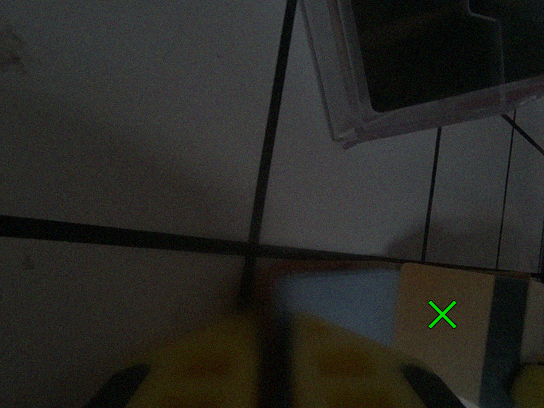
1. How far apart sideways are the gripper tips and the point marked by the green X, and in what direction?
right 0.065 m
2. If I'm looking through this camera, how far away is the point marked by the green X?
0.130 m
